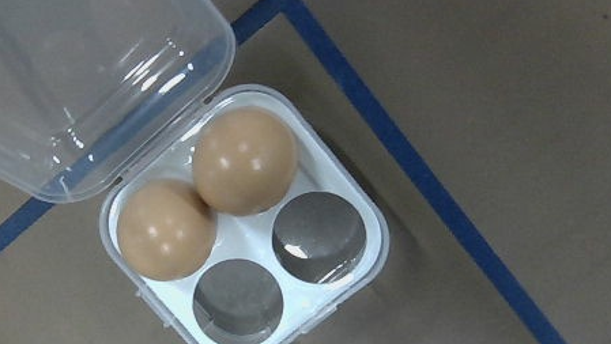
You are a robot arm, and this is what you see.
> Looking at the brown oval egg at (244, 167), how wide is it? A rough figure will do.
4 cm
